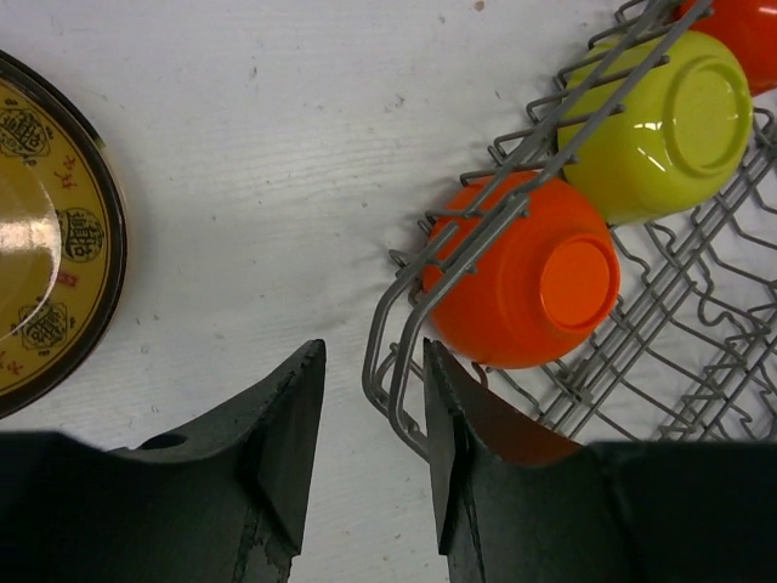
The dish rack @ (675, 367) vs the yellow-brown patterned plate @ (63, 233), closer to tool tip? The yellow-brown patterned plate.
